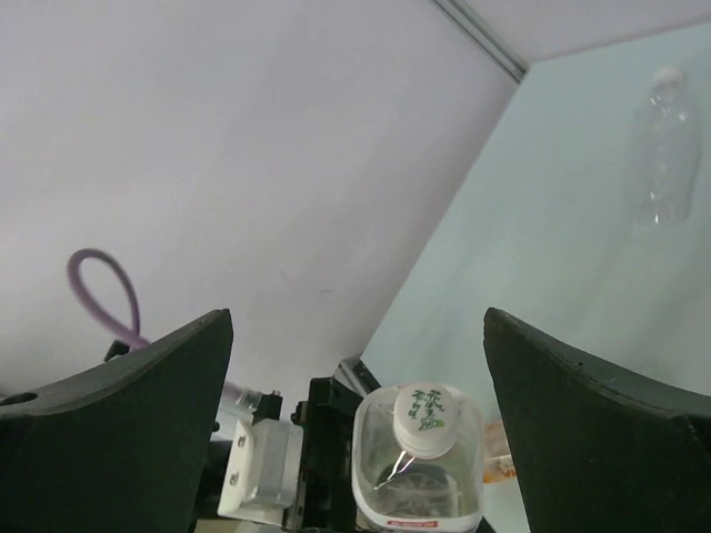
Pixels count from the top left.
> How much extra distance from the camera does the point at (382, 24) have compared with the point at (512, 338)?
~68.9cm.
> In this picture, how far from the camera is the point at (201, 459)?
~12.1cm.
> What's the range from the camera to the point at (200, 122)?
~74.8cm.
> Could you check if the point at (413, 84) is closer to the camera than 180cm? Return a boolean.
True
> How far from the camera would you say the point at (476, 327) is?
~68.0cm.
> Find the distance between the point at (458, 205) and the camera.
~87.3cm.
